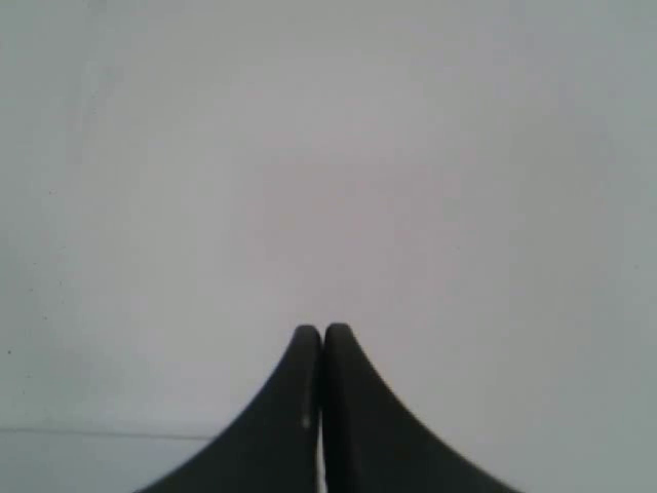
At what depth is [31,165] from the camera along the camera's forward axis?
2.040ft

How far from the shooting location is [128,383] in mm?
625

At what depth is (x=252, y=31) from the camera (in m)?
0.582

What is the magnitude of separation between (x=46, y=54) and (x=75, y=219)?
0.199 metres

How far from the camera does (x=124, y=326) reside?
2.032ft

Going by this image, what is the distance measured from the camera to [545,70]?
1.775 ft

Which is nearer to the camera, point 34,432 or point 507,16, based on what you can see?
point 507,16

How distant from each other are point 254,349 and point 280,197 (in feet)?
0.593

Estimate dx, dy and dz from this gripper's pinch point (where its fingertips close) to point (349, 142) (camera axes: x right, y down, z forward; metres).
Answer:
(0.026, -0.125, 0.448)

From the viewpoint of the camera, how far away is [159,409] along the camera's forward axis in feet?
2.030

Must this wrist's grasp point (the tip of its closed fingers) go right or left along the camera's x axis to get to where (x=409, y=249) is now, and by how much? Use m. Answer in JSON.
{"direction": "right", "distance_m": 0.092}

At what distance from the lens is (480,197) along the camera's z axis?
0.550 m

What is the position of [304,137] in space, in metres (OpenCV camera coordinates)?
(-0.025, -0.100, 0.574)

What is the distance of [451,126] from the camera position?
55.4cm

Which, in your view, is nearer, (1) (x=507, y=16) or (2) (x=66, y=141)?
(1) (x=507, y=16)

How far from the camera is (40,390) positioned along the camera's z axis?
654mm

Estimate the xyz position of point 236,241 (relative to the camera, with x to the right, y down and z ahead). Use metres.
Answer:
(-0.105, 0.019, 0.591)

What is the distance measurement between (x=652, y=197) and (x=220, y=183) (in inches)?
18.33

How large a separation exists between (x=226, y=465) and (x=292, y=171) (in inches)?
20.52

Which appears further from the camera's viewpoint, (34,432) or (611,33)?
(34,432)

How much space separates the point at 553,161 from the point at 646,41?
0.153 metres

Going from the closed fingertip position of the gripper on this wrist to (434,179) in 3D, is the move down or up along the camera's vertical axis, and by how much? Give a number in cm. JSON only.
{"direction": "up", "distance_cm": 8.2}

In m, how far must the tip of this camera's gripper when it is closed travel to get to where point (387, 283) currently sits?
0.451

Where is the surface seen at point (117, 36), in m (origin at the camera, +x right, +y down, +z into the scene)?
(-0.247, -0.223, 0.603)

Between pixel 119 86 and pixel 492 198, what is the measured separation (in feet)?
1.469
